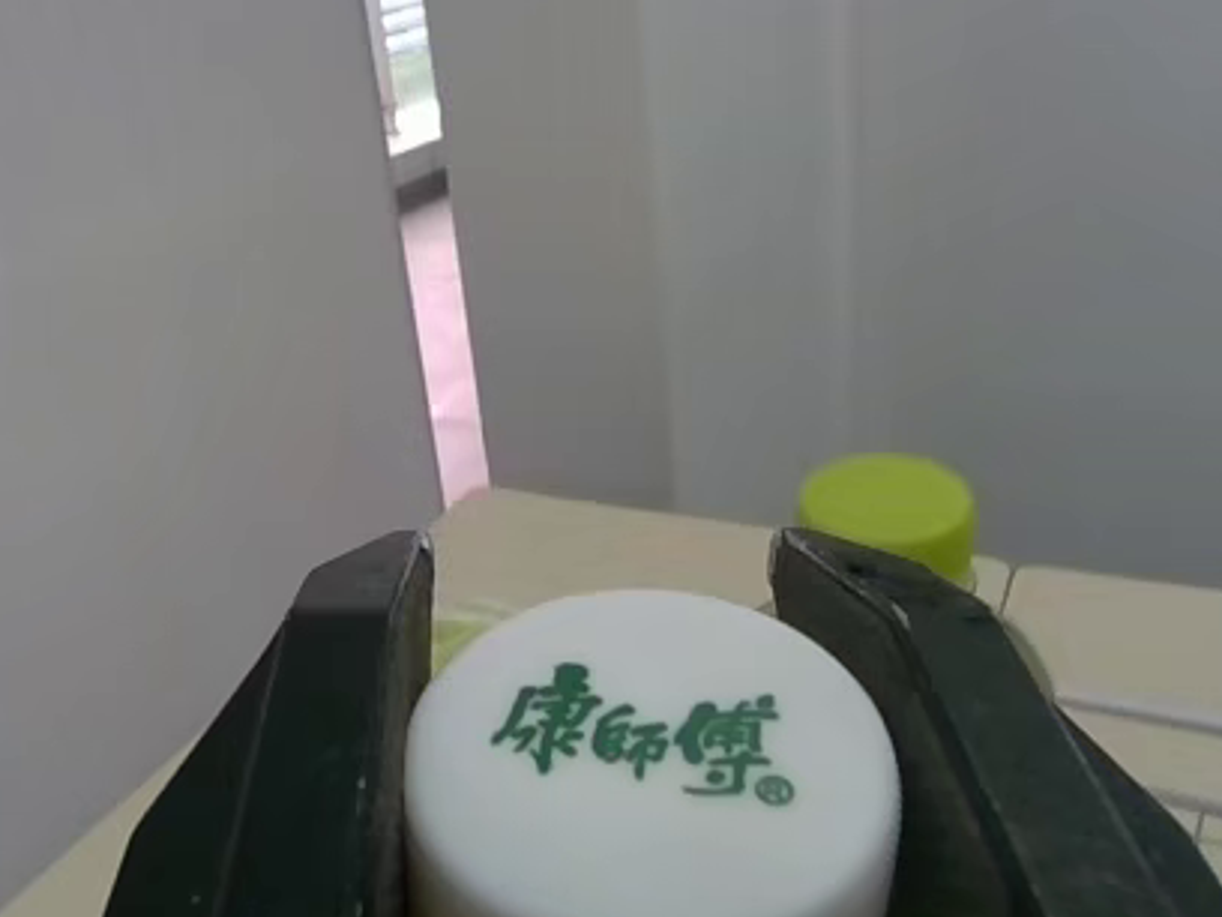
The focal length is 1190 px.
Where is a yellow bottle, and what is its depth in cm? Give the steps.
Pixel: (657, 783)
Opposite edges: (411, 882), (888, 882)
Span in pixels = 888 - 411 = 477 px
Actual span: about 2.7 cm
Distance from the camera = focal length * actual span / span in pixels = 1190 * 2.7 / 477 = 6.7 cm
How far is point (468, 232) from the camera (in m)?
0.994
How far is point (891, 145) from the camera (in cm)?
89.4
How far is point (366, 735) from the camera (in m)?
0.069
